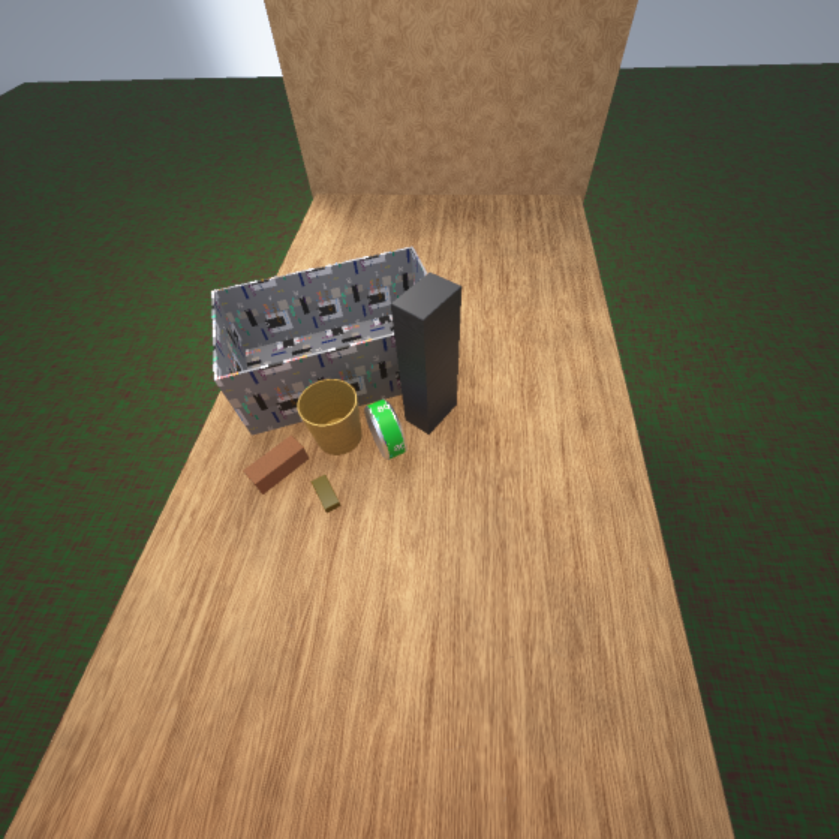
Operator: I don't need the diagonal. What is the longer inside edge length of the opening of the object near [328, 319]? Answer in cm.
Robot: 33.3
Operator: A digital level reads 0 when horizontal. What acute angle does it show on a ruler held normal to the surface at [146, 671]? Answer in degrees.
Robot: 90
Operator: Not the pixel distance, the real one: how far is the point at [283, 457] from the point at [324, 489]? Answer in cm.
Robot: 7.6
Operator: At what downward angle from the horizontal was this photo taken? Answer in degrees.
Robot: 54
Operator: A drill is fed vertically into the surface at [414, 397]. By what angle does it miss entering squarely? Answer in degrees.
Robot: 90
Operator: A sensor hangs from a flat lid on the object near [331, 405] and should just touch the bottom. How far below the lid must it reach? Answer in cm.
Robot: 8.6
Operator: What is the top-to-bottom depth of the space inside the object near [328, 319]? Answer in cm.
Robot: 13.2
